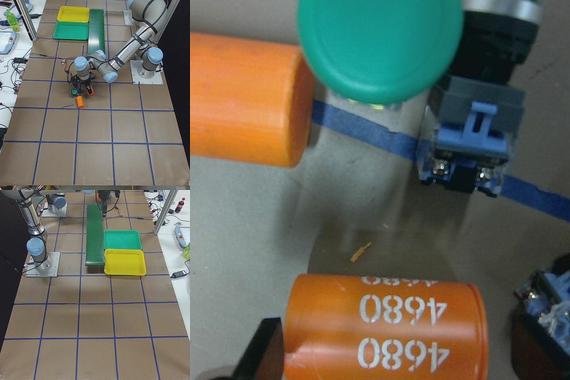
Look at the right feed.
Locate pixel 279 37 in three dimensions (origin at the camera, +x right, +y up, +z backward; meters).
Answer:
(-0.043, 0.065, -0.157)

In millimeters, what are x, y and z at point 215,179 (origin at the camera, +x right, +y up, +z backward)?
(-77, 5, -173)

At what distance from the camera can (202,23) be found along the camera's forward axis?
0.155 meters

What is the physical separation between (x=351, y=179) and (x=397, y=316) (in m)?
0.065

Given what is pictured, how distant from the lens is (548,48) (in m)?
0.158

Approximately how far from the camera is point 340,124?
166mm

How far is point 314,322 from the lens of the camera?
0.134 m

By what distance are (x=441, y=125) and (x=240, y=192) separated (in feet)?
0.327

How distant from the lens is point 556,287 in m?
0.167

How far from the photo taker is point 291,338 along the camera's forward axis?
13.1 cm

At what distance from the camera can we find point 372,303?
0.459ft

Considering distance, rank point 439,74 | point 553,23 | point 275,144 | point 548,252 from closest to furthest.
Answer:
point 439,74
point 275,144
point 553,23
point 548,252

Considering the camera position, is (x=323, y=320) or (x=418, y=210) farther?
(x=418, y=210)

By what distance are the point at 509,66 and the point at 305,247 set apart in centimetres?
11.9

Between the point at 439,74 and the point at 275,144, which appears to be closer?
the point at 439,74

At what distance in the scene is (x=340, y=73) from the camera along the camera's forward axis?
0.286ft

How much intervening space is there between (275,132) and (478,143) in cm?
7.0

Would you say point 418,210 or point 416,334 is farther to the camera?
point 418,210

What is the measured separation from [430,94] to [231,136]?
0.262 feet

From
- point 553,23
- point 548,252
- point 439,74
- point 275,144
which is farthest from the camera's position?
point 548,252

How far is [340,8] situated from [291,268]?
5.24 inches

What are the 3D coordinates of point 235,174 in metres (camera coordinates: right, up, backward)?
(-0.068, 0.007, -0.172)

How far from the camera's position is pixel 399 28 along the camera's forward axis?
8.4cm
